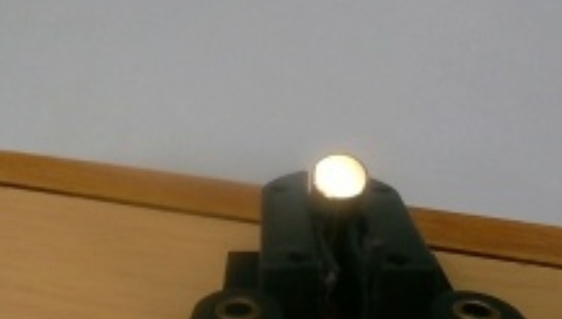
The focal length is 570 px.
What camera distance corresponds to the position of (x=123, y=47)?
230mm

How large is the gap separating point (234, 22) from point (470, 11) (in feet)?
0.318

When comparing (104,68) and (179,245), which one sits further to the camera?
(104,68)

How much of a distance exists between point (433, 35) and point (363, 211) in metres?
0.158

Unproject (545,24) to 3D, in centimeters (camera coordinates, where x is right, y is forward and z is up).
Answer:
(10.5, 22.9, 5.3)

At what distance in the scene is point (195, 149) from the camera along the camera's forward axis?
190mm

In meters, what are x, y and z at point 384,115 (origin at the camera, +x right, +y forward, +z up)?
(0.036, 0.198, 0.015)

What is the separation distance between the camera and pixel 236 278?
8.7cm

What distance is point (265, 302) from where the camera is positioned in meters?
0.071

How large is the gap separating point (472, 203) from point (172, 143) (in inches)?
3.91

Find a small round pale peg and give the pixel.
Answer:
(340, 175)

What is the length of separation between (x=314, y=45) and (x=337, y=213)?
0.147 metres

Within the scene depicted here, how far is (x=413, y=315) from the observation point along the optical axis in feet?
0.243

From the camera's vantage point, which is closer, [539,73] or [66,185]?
[66,185]

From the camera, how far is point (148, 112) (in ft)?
0.669

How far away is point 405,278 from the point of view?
0.073 metres

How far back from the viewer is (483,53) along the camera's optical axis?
8.59 inches
